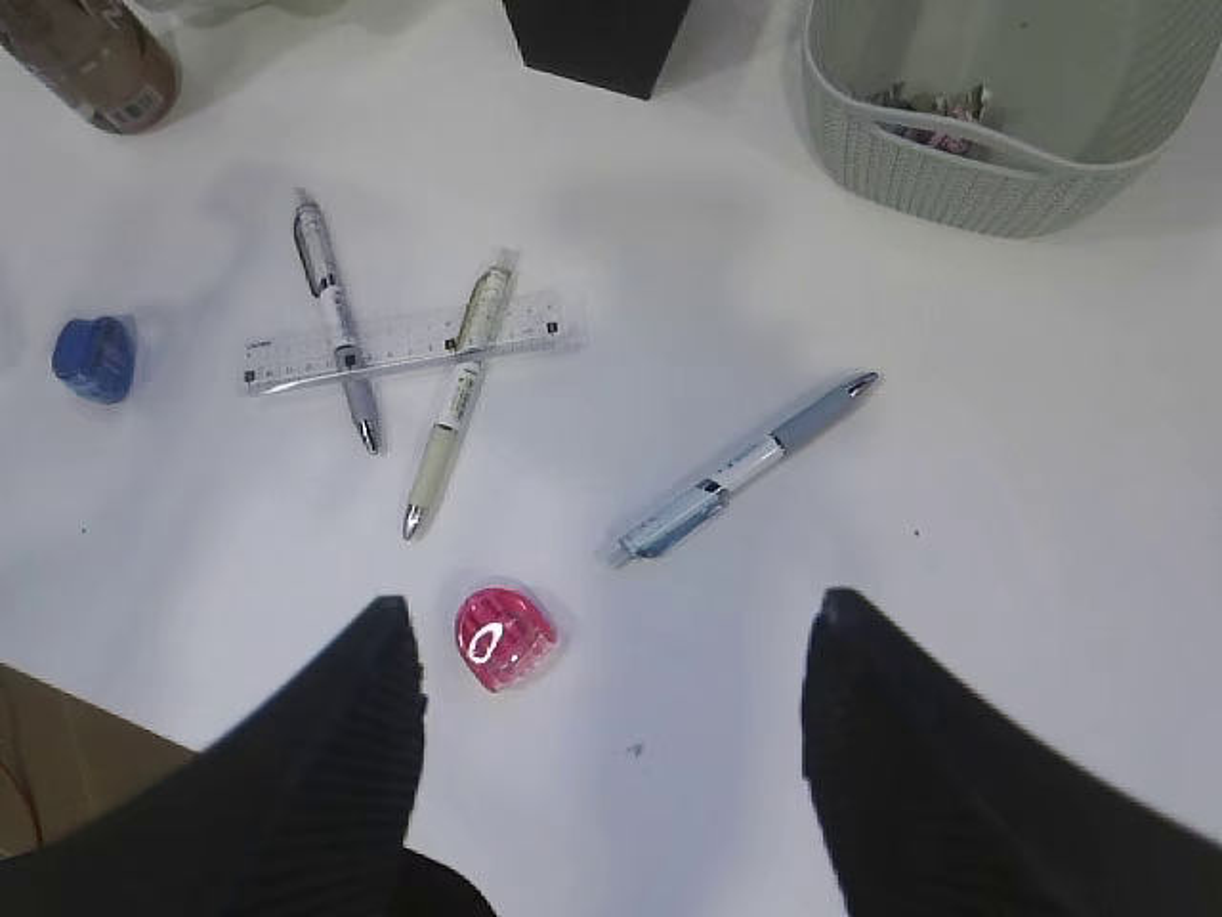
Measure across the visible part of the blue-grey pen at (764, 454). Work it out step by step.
Actual size ≈ 14.5 cm
Edge pixels: (616, 565), (875, 372)
Apparent size = √((875 - 616)² + (565 - 372)²) = 323 px
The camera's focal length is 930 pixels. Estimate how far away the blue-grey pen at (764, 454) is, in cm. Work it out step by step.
Distance from the camera = focal length × actual size / apparent size = 930 × 14.5 / 323 = 41.7 cm
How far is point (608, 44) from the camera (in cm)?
45.1
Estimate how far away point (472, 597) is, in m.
0.41
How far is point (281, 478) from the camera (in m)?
0.45
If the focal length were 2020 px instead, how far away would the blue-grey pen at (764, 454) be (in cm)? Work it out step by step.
Distance from the camera = focal length × actual size / apparent size = 2020 × 14.5 / 323 = 90.7 cm
